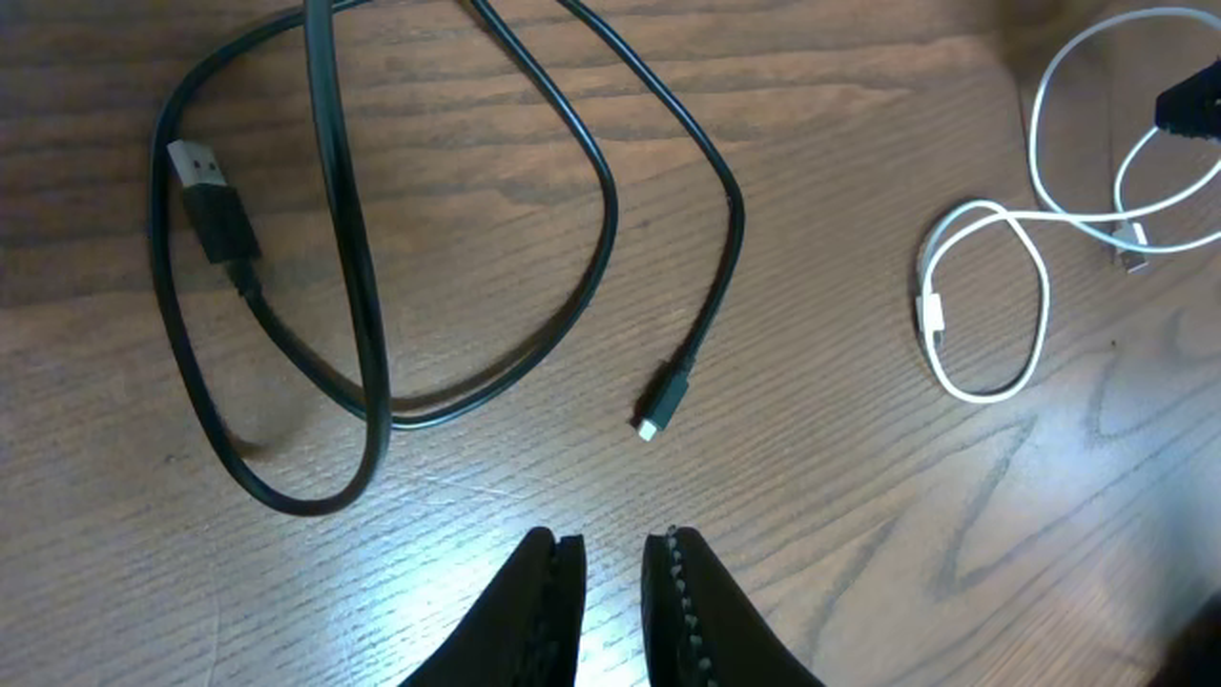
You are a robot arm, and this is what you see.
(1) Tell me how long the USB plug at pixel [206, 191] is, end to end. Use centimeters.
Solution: 3.3 cm.
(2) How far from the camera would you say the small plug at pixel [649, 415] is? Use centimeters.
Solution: 22.3 cm.
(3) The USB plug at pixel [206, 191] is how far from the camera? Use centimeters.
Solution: 16.4 cm.
